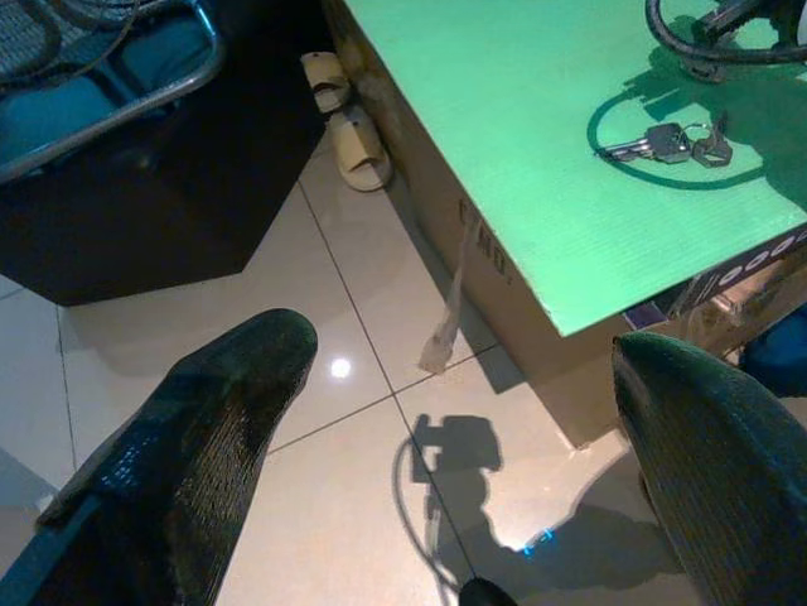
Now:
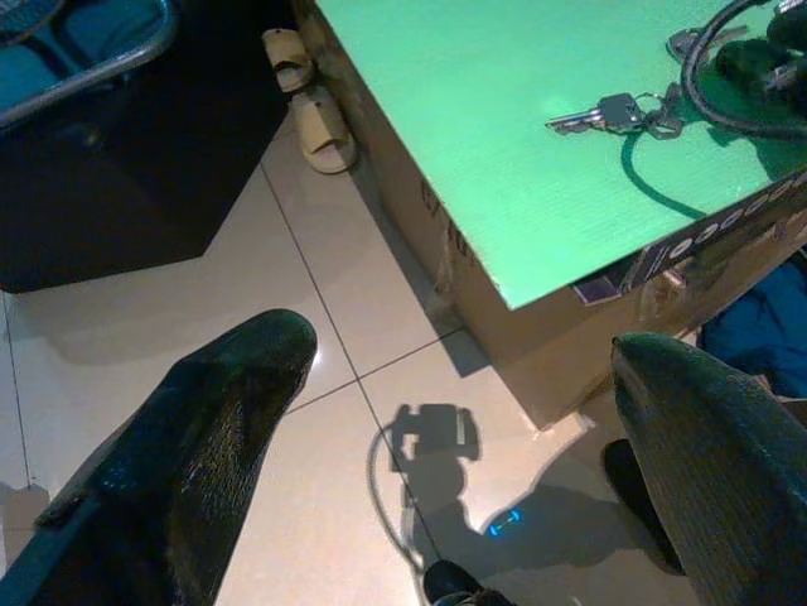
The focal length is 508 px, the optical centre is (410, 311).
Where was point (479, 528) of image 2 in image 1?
[514, 547]
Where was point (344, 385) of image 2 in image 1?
[380, 400]
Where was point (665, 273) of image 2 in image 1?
[713, 299]
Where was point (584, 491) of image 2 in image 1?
[622, 512]
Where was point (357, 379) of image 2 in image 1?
[393, 394]
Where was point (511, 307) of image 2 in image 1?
[562, 334]
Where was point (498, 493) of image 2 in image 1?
[534, 512]
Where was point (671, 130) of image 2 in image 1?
[720, 158]
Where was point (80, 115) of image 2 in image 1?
[134, 139]
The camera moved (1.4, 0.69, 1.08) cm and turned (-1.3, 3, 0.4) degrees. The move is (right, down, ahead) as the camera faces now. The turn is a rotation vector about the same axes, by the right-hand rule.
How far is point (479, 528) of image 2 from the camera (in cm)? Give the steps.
Match in image 1: (514, 547)
Lens distortion: small
Without the rotation = (514, 547) rotated by (1.3, -3, -0.4) degrees = (487, 530)
Parallax in x = 487 − 479 = 8 px, too small to triangulate
Estimated depth ≈ 72.6 cm
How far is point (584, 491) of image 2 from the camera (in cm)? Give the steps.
Match in image 1: (622, 512)
Lens distortion: small
Without the rotation = (622, 512) rotated by (1.3, -3, -0.4) degrees = (591, 494)
Parallax in x = 591 − 584 = 7 px, too small to triangulate
Estimated depth ≈ 73.5 cm
